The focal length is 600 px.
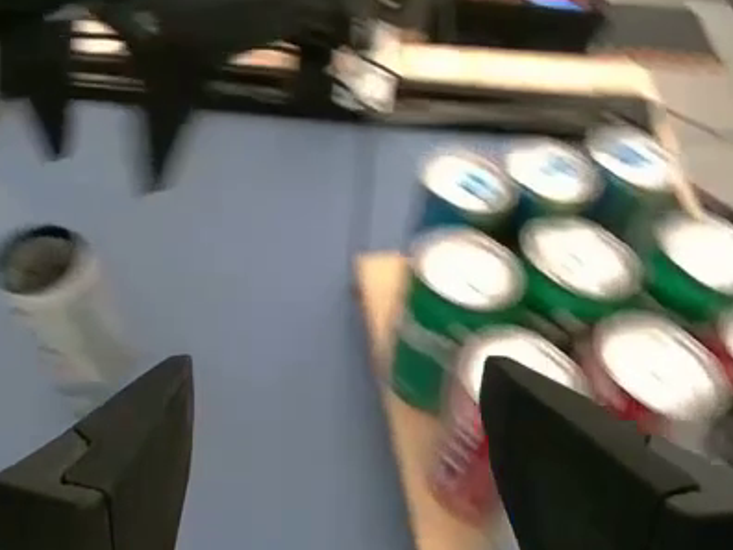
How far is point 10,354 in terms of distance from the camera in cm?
46.1

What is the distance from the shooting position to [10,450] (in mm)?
410

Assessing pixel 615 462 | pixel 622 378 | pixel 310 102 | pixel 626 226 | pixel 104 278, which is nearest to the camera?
pixel 615 462

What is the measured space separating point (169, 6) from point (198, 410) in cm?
31.9

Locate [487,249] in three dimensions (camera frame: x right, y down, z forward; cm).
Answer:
(6.7, -1.5, 35.4)

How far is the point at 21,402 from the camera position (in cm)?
43.5

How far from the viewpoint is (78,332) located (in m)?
0.377

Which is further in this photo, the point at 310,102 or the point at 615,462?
the point at 310,102

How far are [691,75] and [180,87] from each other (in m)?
2.548

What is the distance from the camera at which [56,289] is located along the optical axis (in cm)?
34.5

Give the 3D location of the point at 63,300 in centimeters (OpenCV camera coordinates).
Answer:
(-18.6, 1.6, 34.8)

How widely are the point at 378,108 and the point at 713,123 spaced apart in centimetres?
187.9

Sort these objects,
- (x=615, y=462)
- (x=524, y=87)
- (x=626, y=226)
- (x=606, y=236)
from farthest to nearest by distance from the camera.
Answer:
(x=524, y=87) > (x=626, y=226) > (x=606, y=236) > (x=615, y=462)

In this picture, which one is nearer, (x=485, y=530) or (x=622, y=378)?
(x=622, y=378)

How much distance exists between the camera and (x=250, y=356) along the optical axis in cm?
48.6

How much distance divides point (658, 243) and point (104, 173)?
20.34 inches

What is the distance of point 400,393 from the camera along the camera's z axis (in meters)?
0.413

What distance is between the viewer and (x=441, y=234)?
0.360 meters

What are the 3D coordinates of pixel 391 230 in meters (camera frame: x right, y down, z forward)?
(0.022, -0.043, 0.598)

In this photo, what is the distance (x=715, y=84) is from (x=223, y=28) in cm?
254.5

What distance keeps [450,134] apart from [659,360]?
45.0 cm

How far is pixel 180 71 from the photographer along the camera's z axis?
0.245 m
